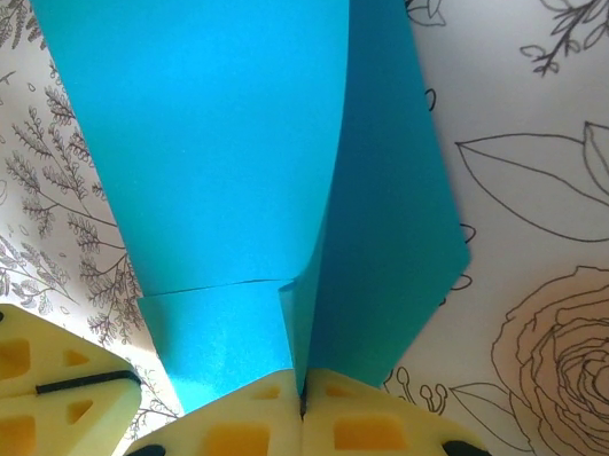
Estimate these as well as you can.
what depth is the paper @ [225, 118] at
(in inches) 3.8 inches
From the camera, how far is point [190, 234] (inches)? 4.5 inches
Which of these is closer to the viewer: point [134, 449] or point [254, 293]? point [134, 449]
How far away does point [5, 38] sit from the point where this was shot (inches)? 5.7 inches
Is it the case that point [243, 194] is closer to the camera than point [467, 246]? no
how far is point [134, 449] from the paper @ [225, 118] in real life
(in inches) 2.6 inches
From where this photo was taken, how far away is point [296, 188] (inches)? 3.6 inches
